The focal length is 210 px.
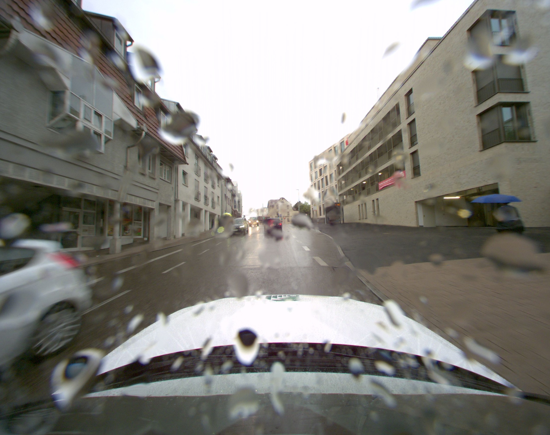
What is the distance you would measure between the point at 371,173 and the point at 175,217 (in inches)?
916

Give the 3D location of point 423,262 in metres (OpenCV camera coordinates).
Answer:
(4.32, 1.30, 5.95)

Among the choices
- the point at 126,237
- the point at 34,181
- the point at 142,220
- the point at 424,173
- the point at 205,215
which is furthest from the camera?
the point at 205,215

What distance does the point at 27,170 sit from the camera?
7098 millimetres

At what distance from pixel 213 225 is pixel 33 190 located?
25.8 m

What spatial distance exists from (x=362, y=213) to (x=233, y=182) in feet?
101

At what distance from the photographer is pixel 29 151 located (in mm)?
7048

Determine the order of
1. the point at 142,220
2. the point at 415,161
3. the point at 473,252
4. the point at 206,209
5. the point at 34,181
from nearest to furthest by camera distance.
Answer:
1. the point at 473,252
2. the point at 34,181
3. the point at 142,220
4. the point at 415,161
5. the point at 206,209

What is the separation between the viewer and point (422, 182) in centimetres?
1772

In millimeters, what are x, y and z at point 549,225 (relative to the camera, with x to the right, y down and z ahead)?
(13257, 377, 9757)

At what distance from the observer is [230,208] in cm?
4259

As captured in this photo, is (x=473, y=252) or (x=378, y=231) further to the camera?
(x=378, y=231)

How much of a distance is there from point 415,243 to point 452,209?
1366 cm

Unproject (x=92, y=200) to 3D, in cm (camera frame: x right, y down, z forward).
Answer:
(-1036, -94, 1209)

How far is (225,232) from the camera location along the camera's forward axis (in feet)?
78.4

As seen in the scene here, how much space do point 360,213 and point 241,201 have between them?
36876mm

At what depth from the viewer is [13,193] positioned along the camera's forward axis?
28.3ft

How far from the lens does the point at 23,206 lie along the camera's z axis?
953 centimetres

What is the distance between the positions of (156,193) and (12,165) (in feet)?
24.9

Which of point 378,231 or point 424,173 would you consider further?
point 424,173

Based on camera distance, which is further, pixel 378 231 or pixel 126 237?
pixel 378 231

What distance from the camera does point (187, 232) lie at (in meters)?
19.7

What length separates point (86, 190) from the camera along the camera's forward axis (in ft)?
30.4
